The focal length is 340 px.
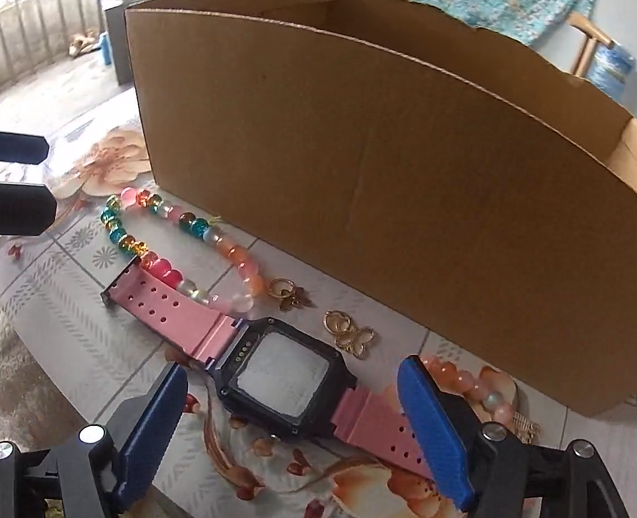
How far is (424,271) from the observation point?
0.369 ft

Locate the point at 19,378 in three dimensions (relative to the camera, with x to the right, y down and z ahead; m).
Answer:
(-0.117, 0.046, 0.090)

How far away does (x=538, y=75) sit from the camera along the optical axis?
0.196 m

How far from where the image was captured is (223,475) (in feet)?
0.291

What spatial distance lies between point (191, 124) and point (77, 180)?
9.9cm

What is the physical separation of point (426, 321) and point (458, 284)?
0.028 m

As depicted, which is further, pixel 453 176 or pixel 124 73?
pixel 124 73

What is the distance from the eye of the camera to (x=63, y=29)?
4.547 ft

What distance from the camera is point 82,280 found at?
0.405 feet

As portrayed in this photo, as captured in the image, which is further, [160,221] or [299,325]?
[160,221]

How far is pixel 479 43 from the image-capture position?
0.673ft

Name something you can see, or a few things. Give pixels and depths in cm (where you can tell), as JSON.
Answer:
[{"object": "open cardboard box", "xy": [405, 177], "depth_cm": 9.1}, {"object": "orange bead bracelet", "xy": [478, 384]}, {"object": "multicoloured bead bracelet", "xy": [165, 243]}]

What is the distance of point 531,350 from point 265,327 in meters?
0.101

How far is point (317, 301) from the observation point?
13.5cm

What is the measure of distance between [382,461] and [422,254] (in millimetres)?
70

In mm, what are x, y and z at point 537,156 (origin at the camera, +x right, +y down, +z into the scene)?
(52, -25, 66)

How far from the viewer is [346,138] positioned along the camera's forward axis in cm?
9.2

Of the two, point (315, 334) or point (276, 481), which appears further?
point (315, 334)
